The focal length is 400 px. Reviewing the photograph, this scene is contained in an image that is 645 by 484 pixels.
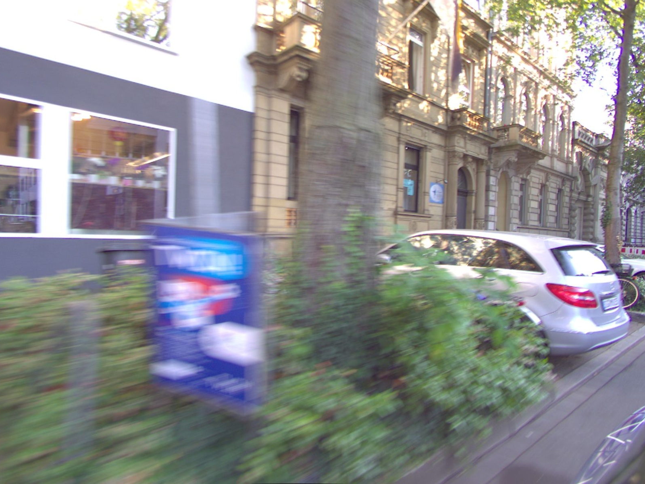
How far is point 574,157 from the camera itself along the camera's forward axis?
2370cm

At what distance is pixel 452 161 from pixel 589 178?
17.1 metres

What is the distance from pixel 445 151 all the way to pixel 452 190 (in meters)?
1.38

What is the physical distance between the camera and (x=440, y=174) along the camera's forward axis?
14.7 m

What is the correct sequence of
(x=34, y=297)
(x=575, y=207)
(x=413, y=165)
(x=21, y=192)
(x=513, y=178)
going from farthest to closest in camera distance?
(x=575, y=207)
(x=513, y=178)
(x=413, y=165)
(x=21, y=192)
(x=34, y=297)

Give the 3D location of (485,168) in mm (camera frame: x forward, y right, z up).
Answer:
(16322, 6458, 2808)

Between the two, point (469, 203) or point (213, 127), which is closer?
point (213, 127)

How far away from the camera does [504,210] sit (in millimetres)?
18715

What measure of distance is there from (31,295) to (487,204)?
16711 millimetres

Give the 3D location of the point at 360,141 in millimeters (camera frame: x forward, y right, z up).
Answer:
(2811, 265, 676)

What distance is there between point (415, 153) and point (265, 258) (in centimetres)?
1310

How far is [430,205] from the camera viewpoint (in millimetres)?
14272

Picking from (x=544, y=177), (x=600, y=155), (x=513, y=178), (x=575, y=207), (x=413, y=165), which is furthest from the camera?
(x=600, y=155)

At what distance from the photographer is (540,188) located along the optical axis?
2077 cm

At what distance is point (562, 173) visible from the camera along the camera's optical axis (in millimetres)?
22498

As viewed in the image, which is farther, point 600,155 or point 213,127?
point 600,155

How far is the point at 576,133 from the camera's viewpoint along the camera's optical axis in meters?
24.2

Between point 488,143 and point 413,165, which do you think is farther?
point 488,143

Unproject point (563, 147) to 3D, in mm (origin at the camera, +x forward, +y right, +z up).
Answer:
(23611, 13705, 5217)

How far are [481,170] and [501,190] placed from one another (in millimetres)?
3069

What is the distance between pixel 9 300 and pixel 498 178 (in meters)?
17.4

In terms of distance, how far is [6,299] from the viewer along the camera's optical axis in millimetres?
3250

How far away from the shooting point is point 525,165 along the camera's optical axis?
18206 mm
